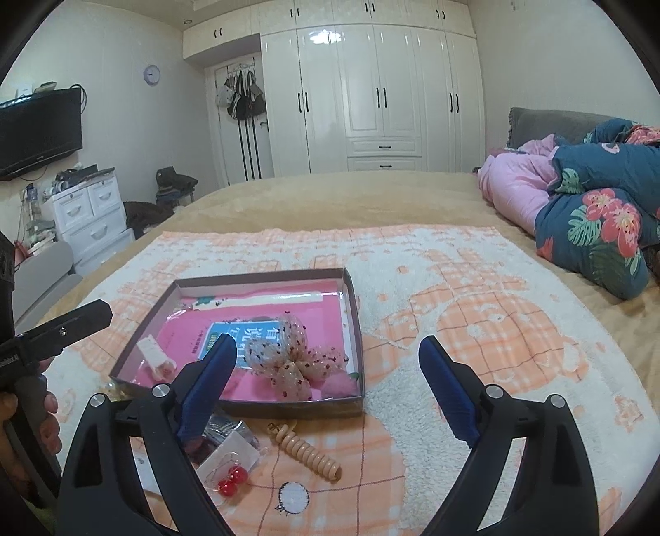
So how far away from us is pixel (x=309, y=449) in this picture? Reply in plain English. 17.4cm or so.
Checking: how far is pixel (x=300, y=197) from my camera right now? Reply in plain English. Close to 101.1cm.
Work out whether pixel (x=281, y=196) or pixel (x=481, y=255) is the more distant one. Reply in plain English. Pixel (x=281, y=196) sits farther back.
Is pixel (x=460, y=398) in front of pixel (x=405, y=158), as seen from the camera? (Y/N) Y
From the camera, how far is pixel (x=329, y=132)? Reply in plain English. The depth is 233.5cm.
